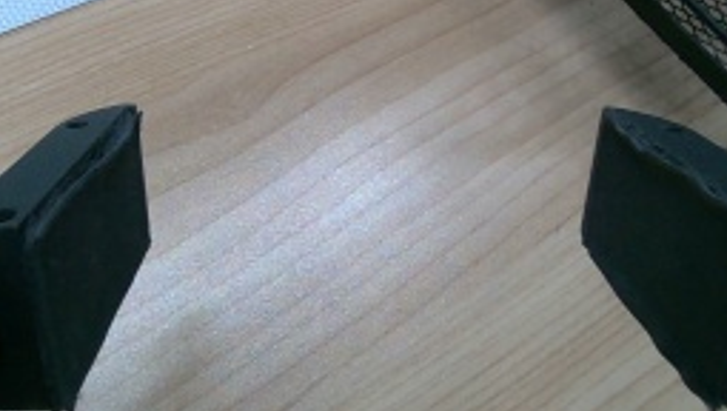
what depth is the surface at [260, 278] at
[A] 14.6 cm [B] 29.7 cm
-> A
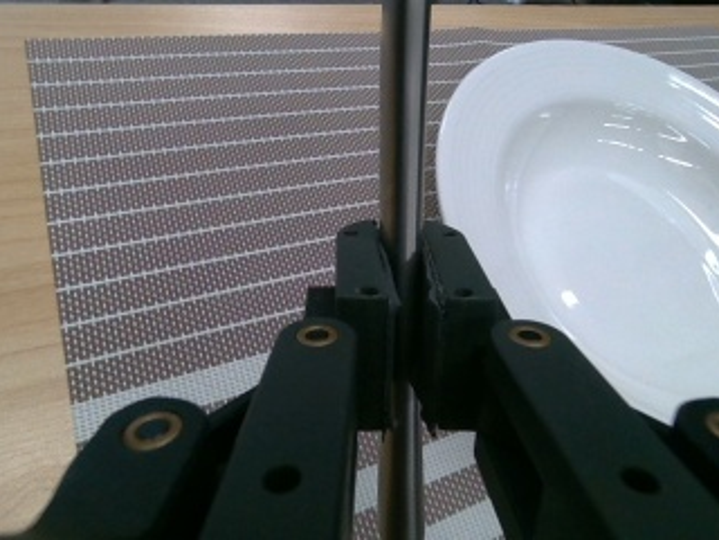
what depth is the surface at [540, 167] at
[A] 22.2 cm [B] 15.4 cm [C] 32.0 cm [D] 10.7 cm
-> A
